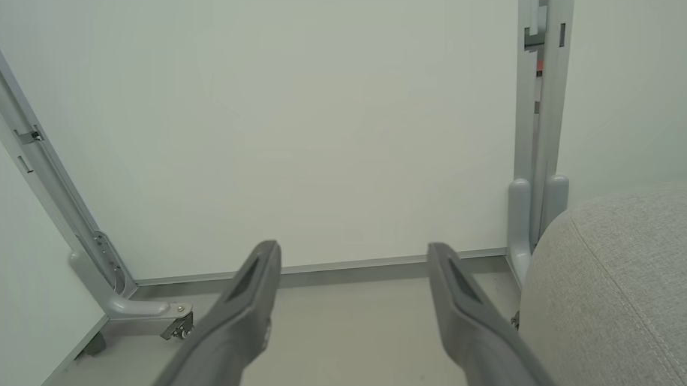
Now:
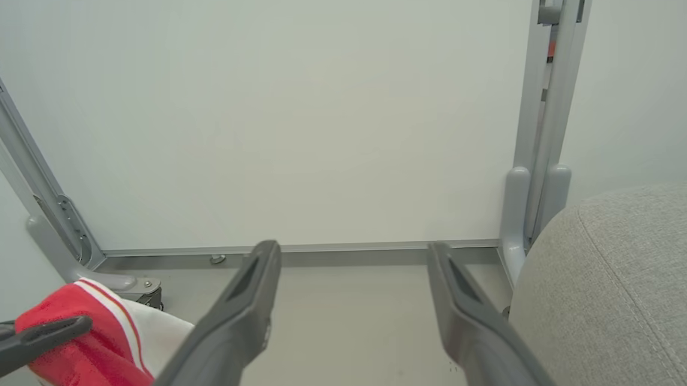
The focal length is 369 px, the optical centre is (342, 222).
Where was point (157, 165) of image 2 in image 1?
[185, 198]
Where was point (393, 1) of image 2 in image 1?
[393, 40]
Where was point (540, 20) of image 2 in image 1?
[527, 44]
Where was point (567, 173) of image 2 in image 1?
[565, 182]
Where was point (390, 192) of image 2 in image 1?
[401, 210]
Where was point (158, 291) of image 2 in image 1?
[190, 314]
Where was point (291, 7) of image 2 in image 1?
[302, 51]
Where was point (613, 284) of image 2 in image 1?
[602, 276]
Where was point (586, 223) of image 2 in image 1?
[578, 225]
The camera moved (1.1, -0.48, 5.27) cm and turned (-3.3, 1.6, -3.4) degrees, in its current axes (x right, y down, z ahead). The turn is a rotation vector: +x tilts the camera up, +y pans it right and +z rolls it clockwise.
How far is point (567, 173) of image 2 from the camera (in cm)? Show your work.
Match in image 1: (565, 182)
Lens distortion: small
Corrected for the turn = (565, 182) rotated by (3.3, -1.6, 3.4) degrees = (555, 174)
Parallax in x = 555 − 567 = -12 px
Pixels from centre = 555 − 342 = 213 px
Depth = (focal length × move right − pixels from centre × move ahead) / parallax = (369 × 1.1 − 213 × 5.27) / (-12) = (405.9 − 1122.51) / (-12) = -716.61 / (-12) = 59.7 cm
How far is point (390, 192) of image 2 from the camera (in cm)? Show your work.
Match in image 1: (401, 210)
Lens distortion: small
Corrected for the turn = (401, 210) rotated by (3.3, -1.6, 3.4) degrees = (392, 192)
Parallax in x = 392 − 390 = 2 px, too small to triangulate
Depth ≈ 68.5 cm
